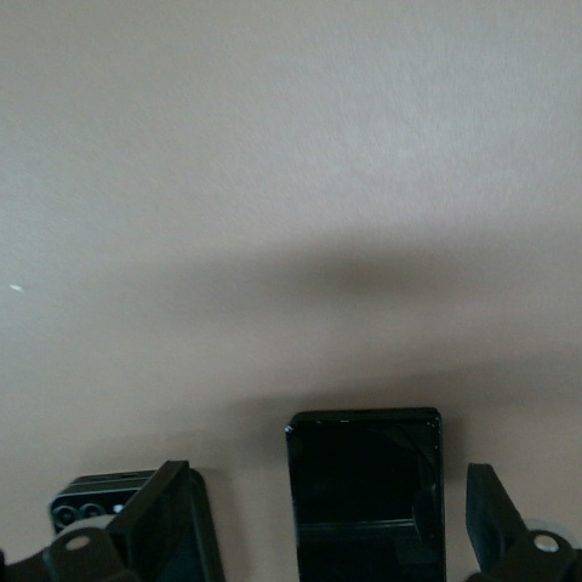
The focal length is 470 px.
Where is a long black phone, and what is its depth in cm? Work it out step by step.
Pixel: (367, 485)
Opposite edges: (292, 499), (441, 494)
Size in the image = sqrt((441 - 292)^2 + (499 - 494)^2) = 149 px
Actual size ≈ 6.8 cm
Depth = focal length * actual size / size in the image = 470 * 6.8 / 149 = 21.4 cm
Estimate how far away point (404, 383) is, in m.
0.217
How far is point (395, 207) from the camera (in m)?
0.202
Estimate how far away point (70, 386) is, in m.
0.226
